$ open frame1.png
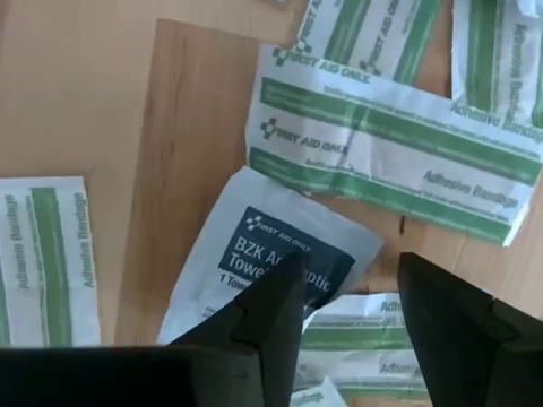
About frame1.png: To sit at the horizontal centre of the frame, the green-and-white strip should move right.
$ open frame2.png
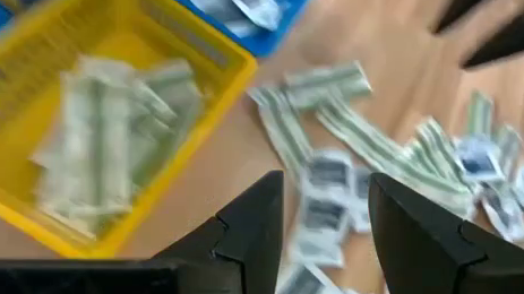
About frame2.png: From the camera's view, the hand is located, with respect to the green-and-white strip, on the left.
